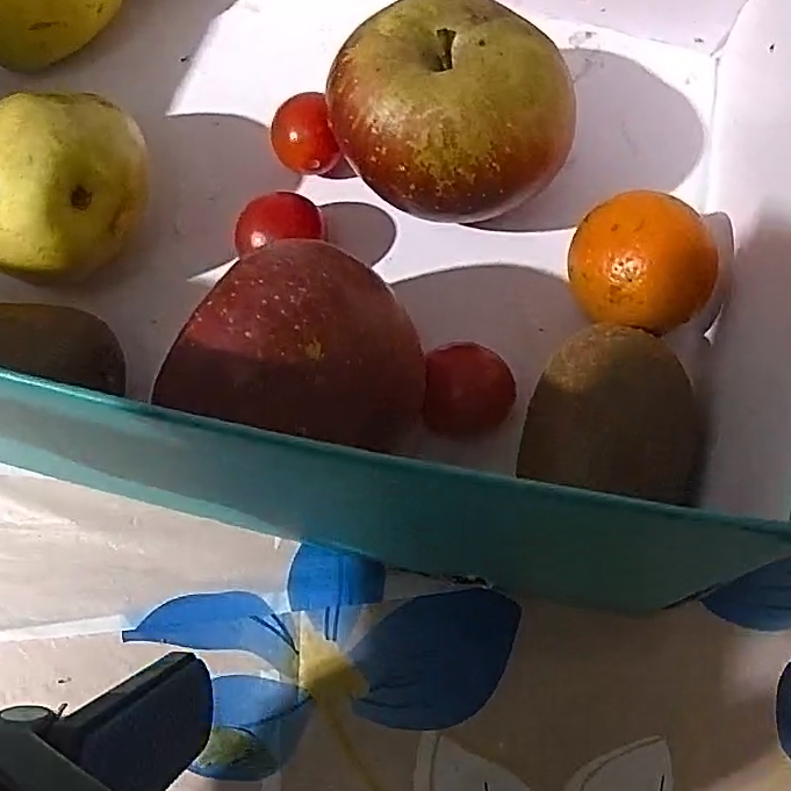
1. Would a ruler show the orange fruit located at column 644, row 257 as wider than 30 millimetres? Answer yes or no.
Yes
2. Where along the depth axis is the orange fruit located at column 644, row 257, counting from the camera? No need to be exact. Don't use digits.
Two hundred twenty-four millimetres
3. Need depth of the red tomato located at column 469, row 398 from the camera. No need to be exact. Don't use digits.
Two hundred twenty-nine millimetres
